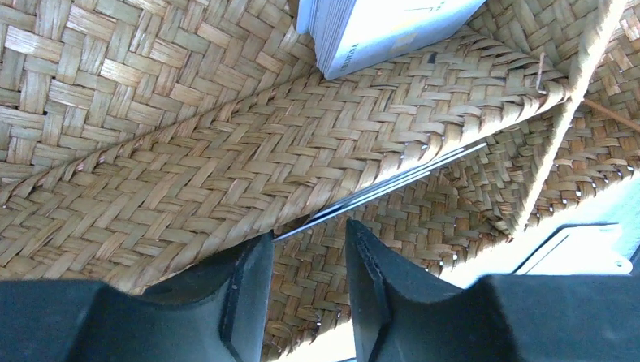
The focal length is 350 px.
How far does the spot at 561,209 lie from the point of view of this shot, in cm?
approximately 16.9 cm
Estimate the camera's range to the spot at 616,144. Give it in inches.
approximately 7.4 in
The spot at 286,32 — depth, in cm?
approximately 12.0 cm
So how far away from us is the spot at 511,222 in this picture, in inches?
approximately 6.3 in
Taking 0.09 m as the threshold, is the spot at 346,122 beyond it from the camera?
yes
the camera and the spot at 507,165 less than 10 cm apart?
no
